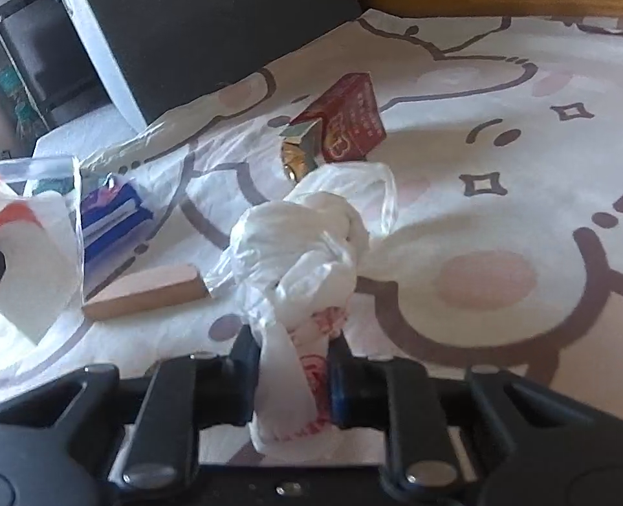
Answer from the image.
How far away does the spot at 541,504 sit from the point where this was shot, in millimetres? Somewhere near 50 millimetres.
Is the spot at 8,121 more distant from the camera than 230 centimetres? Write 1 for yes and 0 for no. 0
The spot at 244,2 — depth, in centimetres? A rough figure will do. Depth: 55 centimetres.
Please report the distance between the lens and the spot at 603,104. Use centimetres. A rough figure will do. Roughly 28 centimetres.
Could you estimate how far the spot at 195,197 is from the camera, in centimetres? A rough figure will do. Estimated at 39 centimetres.
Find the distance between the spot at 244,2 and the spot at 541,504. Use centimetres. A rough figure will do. Just about 62 centimetres.
